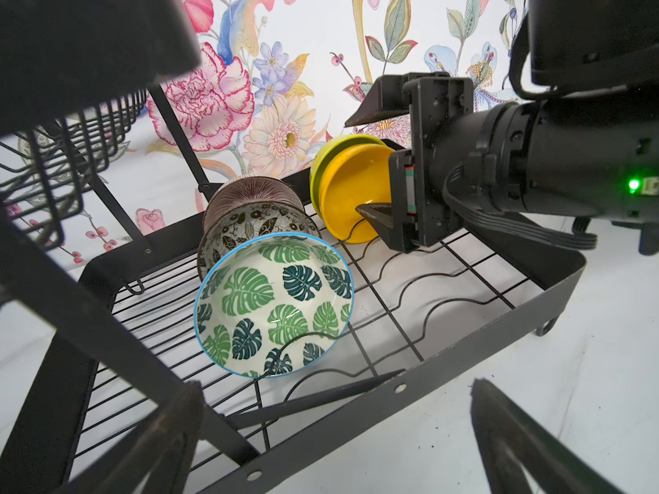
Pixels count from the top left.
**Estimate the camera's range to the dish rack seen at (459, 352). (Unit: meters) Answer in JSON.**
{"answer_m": 0.177}

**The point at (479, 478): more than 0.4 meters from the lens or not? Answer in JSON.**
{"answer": false}

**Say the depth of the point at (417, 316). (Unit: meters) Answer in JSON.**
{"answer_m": 0.246}

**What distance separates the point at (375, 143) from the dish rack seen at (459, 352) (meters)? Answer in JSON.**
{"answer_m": 0.222}

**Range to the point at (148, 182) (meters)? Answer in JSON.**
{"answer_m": 0.464}

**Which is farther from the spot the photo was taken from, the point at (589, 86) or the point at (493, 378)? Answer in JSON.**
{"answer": "point at (493, 378)"}

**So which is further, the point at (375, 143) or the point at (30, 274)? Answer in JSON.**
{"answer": "point at (375, 143)"}

